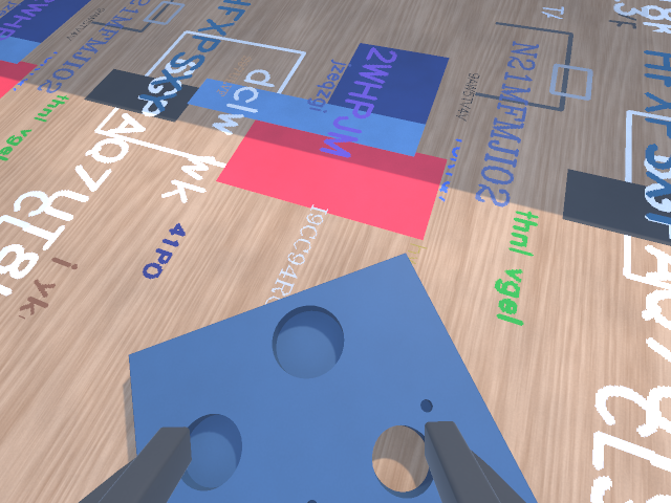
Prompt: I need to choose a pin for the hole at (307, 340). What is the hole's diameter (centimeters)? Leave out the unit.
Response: 4

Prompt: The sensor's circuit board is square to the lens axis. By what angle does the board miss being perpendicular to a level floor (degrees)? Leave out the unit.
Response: 63

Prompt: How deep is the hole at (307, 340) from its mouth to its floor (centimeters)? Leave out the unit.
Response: 1

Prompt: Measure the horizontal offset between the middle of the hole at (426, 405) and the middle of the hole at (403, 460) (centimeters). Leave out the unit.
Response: 2

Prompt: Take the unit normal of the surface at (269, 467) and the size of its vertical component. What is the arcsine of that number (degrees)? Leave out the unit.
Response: 90

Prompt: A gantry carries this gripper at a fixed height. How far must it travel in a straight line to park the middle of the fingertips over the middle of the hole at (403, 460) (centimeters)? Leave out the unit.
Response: 3

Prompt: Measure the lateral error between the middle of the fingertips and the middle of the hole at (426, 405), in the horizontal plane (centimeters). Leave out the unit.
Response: 5

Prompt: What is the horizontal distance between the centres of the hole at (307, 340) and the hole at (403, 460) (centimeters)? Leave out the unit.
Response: 6

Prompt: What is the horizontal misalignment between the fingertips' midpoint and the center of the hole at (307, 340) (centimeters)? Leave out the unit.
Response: 4

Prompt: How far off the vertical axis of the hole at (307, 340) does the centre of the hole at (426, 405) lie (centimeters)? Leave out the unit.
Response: 6

